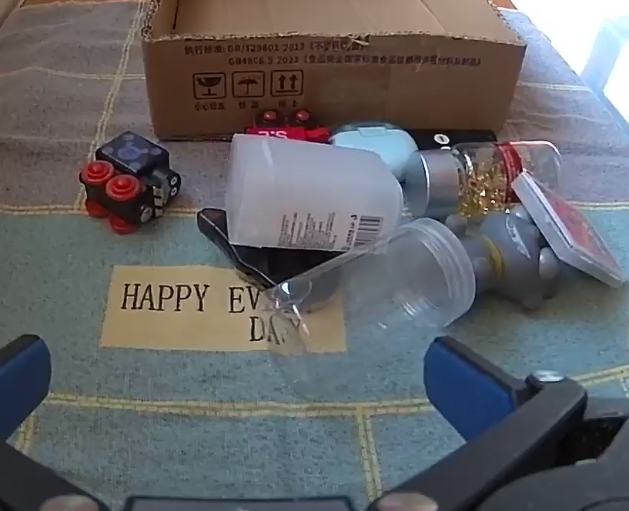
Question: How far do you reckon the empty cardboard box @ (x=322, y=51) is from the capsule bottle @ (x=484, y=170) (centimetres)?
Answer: The distance is about 12.0 cm.

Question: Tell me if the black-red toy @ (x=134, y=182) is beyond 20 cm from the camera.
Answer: yes

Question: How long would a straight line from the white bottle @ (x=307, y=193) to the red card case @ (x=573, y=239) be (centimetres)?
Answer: Around 13.7 cm, point to point.

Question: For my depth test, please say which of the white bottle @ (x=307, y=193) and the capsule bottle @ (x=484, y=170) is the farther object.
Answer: The capsule bottle is farther.

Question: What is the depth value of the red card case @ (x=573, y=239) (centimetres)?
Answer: Around 27.0 cm.

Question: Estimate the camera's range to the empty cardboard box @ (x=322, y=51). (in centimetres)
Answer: That's 33.4 cm.

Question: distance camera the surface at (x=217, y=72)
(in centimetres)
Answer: 33.3 cm.

